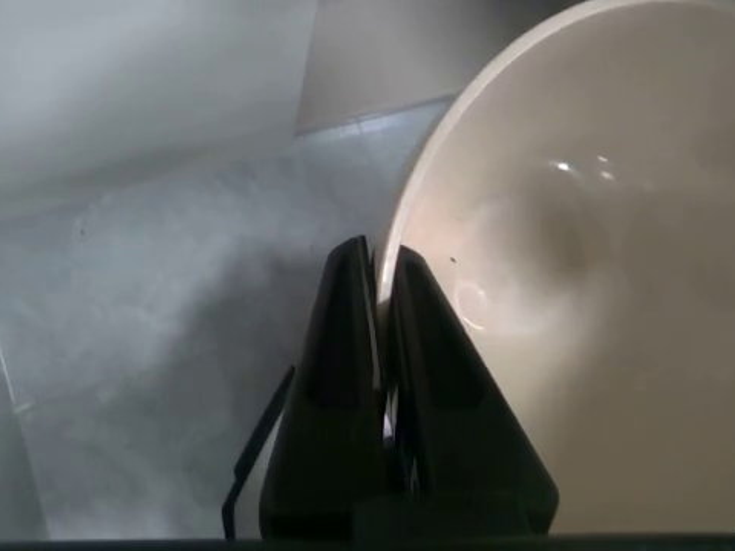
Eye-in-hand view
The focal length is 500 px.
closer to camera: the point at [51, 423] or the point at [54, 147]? Looks like the point at [54, 147].
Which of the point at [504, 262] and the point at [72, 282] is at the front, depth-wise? The point at [504, 262].
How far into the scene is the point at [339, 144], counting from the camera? Its depth is about 29.5 inches.
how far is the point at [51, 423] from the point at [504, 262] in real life ~27.3 inches
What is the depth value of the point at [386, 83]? Roughly 23.8 inches from the viewpoint.
